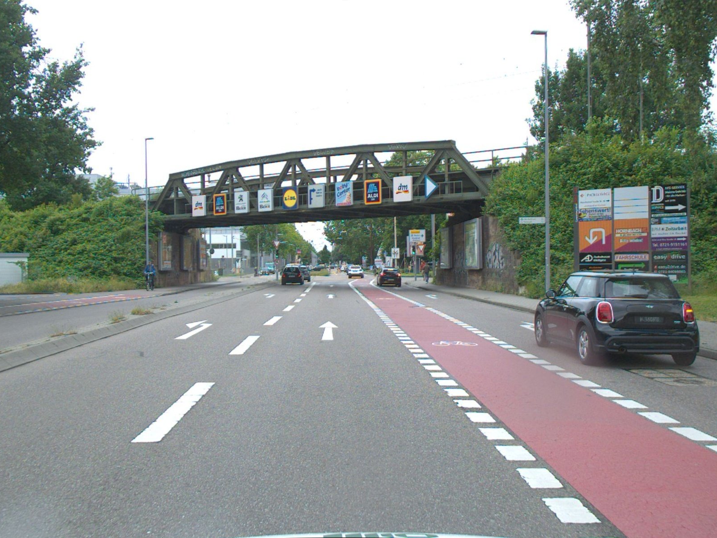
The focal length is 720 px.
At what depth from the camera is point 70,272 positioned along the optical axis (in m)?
49.3

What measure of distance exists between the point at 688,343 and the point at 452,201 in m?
33.6

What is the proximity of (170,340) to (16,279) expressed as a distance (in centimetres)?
3886

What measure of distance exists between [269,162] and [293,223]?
1148 centimetres

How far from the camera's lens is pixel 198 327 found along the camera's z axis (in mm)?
17092

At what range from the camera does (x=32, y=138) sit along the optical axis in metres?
28.5

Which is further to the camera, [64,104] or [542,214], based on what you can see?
[542,214]

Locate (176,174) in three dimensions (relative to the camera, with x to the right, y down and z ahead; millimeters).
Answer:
(-14056, -6992, 55666)

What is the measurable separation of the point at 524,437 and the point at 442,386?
2700mm

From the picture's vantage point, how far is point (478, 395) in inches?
337

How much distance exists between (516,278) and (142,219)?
33.1 meters

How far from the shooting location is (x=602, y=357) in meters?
10.8

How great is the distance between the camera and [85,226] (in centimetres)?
5600

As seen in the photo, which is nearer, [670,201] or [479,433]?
[479,433]

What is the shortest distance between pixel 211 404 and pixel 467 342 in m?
7.39

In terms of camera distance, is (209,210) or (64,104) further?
(209,210)

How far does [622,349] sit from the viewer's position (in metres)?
10.3

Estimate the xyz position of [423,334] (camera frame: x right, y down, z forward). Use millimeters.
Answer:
(1416, 1358, 15850)

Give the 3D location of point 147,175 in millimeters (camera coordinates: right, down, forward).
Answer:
(-14783, -6277, 50325)

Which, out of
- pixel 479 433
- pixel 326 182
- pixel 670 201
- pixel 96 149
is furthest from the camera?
pixel 326 182

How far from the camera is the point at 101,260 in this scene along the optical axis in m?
50.4

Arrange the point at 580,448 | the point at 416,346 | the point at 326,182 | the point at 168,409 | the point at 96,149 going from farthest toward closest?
the point at 326,182 > the point at 96,149 > the point at 416,346 > the point at 168,409 > the point at 580,448

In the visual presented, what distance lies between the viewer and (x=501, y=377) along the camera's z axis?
9908 mm
